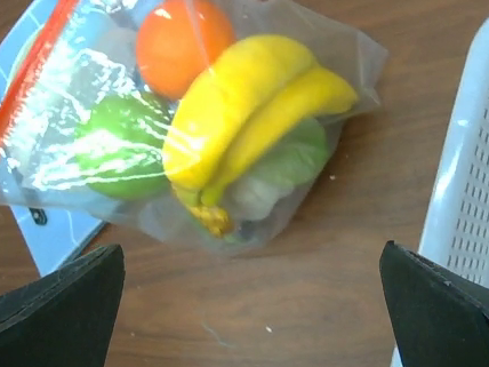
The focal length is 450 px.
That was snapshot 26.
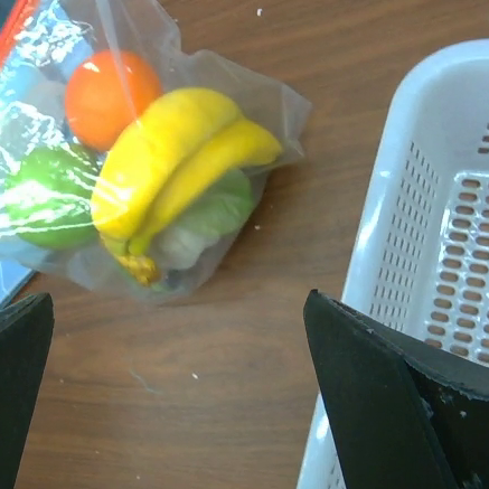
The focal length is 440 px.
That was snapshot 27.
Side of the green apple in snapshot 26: left.
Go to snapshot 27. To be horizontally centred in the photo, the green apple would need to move right.
